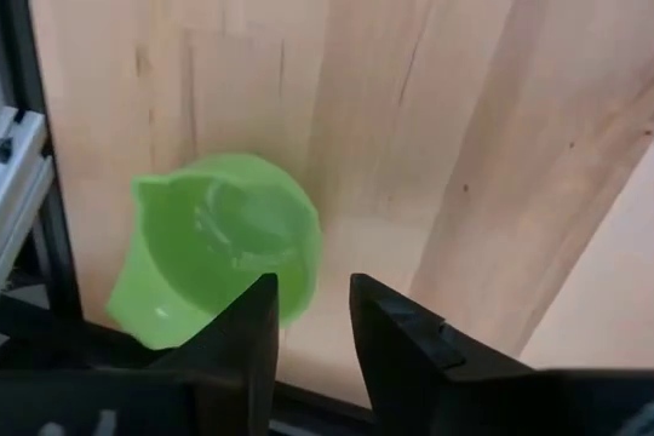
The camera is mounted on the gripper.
the green cup at pixel [224, 242] sideways distance from gripper: 3.1 centimeters left.
fingertip plane to the green cup at pixel [224, 242]: 3.6 centimeters.
